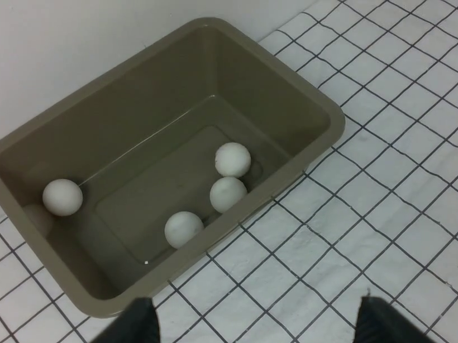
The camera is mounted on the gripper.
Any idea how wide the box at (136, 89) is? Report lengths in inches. The breadth of the box at (136, 89) is about 12.1 in.
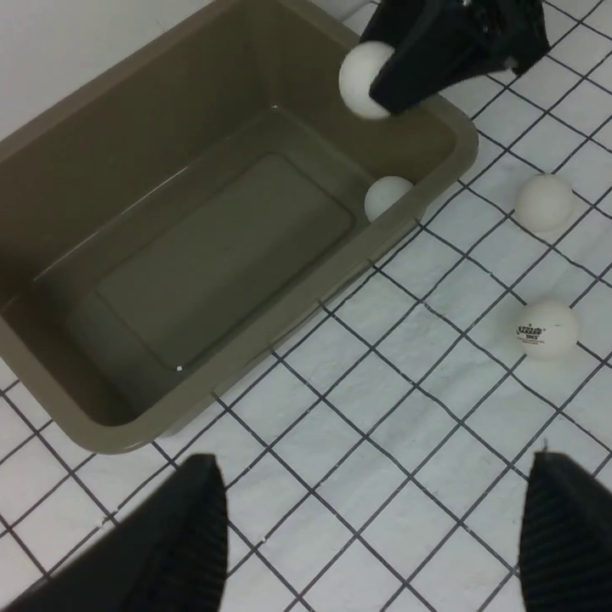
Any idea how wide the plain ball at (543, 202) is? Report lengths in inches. The breadth of the plain ball at (543, 202) is about 1.6 in.
